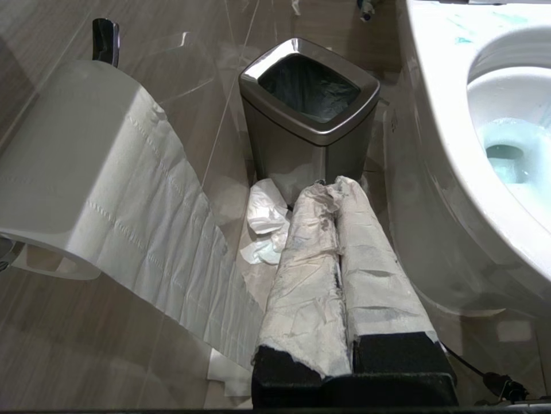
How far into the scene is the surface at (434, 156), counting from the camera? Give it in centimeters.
43.5 cm.
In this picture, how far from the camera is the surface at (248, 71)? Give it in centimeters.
Maybe 67.4 cm.
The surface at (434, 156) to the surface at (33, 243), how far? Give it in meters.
Just about 0.407 m.
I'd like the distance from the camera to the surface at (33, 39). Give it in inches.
The surface at (33, 39) sits about 10.0 in away.
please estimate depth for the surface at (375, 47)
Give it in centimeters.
Somewhere near 101.0 cm.
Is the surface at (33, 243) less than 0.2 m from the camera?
Yes.
